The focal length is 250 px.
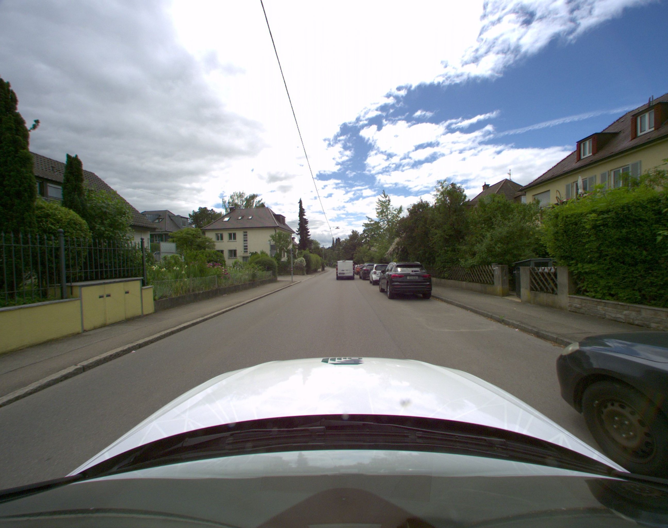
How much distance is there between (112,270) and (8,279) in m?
2.38

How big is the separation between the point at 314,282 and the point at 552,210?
16316 millimetres

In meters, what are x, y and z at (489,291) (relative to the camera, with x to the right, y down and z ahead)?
(6.11, 1.15, 10.12)

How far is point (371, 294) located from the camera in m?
12.0

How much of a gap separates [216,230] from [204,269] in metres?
31.5

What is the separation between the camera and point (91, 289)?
5.87 meters

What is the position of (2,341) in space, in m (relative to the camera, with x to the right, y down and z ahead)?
(-5.81, 1.34, 4.32)

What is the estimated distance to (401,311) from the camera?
7.75 metres

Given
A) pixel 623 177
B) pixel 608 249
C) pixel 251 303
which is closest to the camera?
pixel 608 249

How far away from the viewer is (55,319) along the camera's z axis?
16.8 ft

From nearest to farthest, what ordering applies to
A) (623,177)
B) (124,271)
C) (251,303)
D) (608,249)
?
1. (608,249)
2. (124,271)
3. (251,303)
4. (623,177)

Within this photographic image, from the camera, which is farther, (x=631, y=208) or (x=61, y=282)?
(x=61, y=282)

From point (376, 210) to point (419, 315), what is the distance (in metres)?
30.0

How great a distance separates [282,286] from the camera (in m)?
17.2

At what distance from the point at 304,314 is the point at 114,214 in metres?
6.18

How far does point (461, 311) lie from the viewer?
25.2 ft

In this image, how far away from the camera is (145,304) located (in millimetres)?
7495

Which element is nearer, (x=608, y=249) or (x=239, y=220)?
(x=608, y=249)

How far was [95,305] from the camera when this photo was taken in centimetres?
594

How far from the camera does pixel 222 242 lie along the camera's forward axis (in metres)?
39.5

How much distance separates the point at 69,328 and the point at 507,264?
14082 millimetres

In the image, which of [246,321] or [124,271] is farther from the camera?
[124,271]

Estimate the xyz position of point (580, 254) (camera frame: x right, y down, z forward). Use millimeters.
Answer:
(5953, -195, 6150)
